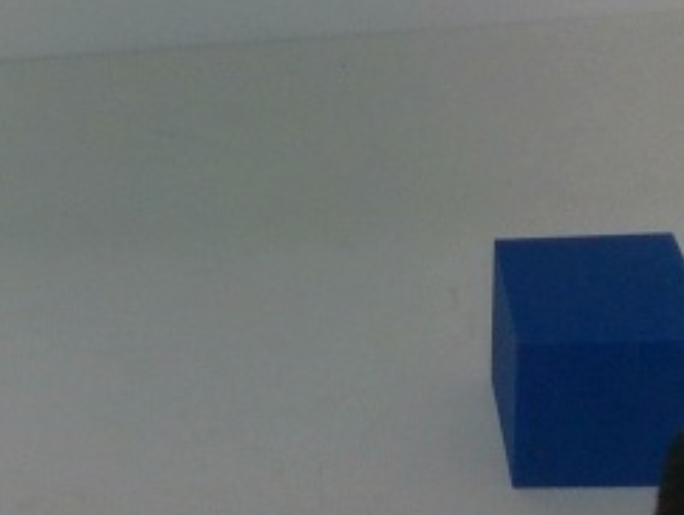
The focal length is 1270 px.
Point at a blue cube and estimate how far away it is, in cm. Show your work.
Position in the image: (600, 355)
Edge pixels: (602, 235), (610, 483)
Apparent size = √((610 - 602)² + (483 - 235)²) = 248 px
Physical size ≈ 6.8 cm
Depth = focal length × physical size / apparent size = 1270 × 6.8 / 248 = 34.8 cm
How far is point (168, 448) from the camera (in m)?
0.380
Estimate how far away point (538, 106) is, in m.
0.555
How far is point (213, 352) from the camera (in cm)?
41.9
